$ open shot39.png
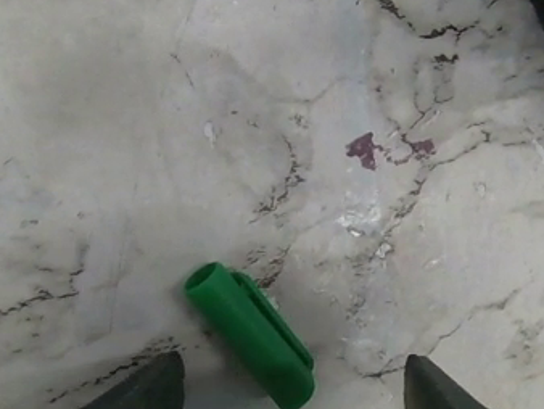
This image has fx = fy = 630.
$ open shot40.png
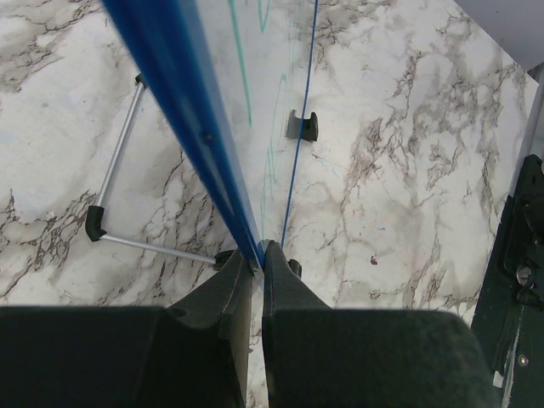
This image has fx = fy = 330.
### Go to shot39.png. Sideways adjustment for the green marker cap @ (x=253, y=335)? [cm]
left: 0.9 cm

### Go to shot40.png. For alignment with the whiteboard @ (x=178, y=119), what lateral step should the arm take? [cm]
left: 0.8 cm

